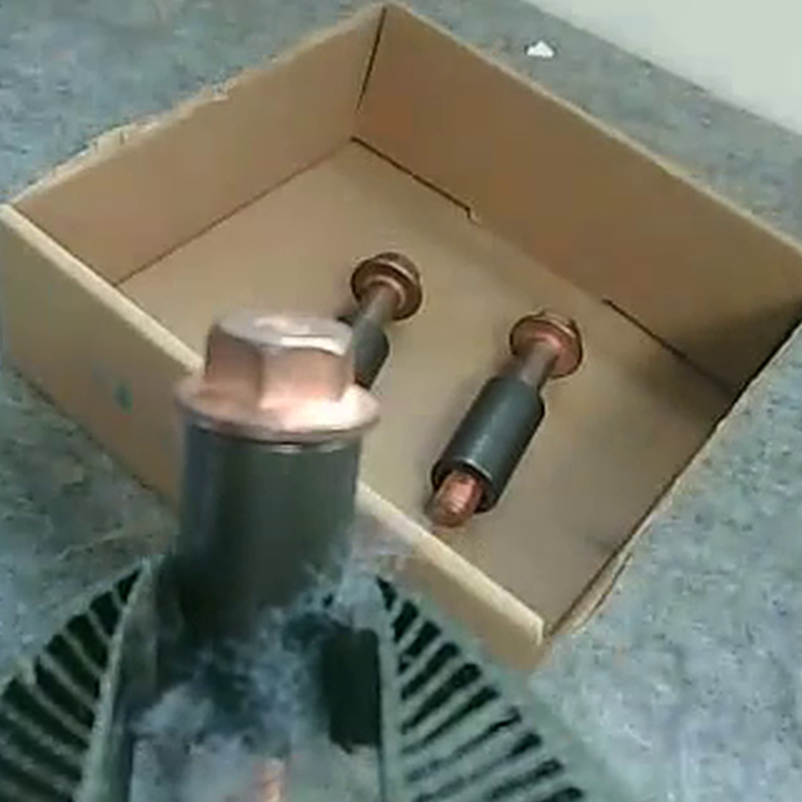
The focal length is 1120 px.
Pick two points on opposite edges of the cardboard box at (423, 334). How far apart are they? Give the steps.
True size ≈ 17.4 cm
Edges: (106, 136), (670, 488)
Apparent size = √((670 − 106)² + (488 − 136)²) = 665 px
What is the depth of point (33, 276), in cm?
25.7
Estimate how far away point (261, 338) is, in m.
0.11
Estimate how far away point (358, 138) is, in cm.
37.3
